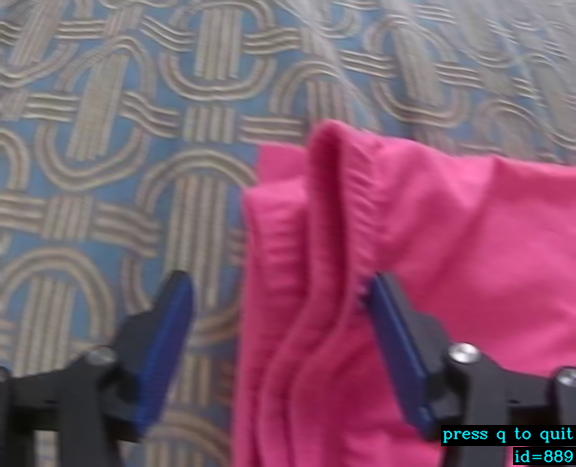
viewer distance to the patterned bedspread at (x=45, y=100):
171 millimeters
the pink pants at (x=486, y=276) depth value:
150 millimeters
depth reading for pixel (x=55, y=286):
145 millimeters
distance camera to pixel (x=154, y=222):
161 millimeters
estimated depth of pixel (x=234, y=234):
164 millimeters
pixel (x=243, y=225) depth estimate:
166 millimeters
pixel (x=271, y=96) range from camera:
191 millimeters
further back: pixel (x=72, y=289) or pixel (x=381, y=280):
Pixel (x=72, y=289)
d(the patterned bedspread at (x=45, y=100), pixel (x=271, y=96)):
125 millimeters
